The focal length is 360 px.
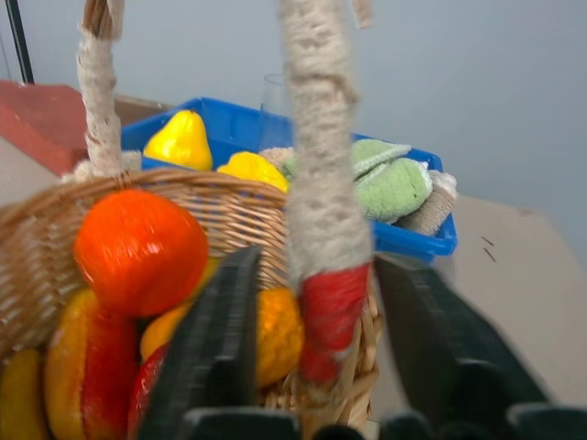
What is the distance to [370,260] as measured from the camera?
3.41 inches

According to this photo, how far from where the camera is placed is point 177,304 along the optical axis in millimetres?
206

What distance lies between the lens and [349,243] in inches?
3.29

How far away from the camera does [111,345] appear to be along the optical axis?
185 mm

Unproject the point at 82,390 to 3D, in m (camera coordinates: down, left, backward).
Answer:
(0.081, 0.098, -0.168)

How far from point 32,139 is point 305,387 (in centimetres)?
47.9

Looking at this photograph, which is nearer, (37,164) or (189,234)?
(189,234)

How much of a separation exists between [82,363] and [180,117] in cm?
28.6

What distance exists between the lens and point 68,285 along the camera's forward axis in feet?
0.725

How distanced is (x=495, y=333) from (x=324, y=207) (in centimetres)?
4.2

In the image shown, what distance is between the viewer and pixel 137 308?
187mm

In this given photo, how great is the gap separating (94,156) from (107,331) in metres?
0.100

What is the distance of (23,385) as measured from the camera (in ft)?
0.572

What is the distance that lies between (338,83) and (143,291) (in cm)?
14.4

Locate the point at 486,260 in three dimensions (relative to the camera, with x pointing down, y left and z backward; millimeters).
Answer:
(47, -228, -416)

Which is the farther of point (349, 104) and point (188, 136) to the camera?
point (188, 136)

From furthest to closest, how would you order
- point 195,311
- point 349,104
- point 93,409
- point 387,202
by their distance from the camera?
point 387,202 → point 93,409 → point 349,104 → point 195,311

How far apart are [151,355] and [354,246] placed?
5.43 inches

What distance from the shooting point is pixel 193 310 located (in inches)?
2.70

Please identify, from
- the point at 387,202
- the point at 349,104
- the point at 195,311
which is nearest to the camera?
the point at 195,311

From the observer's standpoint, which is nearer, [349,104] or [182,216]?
[349,104]

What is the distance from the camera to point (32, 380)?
0.178m

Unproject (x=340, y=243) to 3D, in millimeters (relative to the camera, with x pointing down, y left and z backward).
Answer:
(5, -12, -83)
